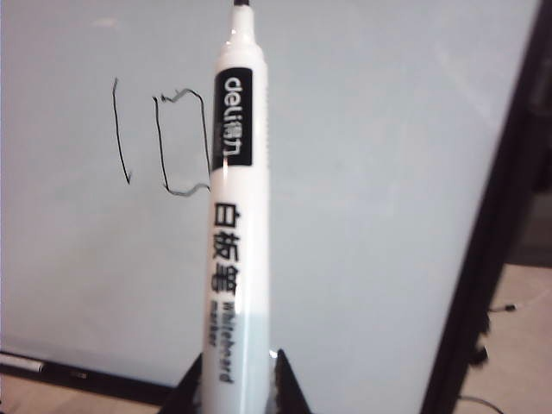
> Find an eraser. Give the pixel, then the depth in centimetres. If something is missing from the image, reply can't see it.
can't see it
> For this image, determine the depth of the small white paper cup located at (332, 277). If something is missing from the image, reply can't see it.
can't see it
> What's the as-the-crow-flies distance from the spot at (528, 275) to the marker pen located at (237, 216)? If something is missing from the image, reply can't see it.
231.7 cm
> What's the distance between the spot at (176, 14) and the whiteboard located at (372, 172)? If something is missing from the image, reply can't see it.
24.1 cm
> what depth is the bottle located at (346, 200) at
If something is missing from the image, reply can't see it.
can't see it
